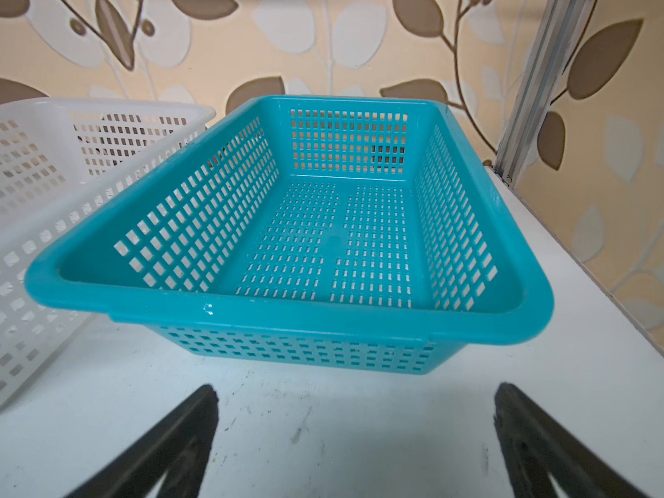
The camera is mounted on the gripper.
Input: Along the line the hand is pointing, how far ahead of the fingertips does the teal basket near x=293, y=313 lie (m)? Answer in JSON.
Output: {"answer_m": 0.034}
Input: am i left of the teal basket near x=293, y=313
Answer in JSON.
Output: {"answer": false}
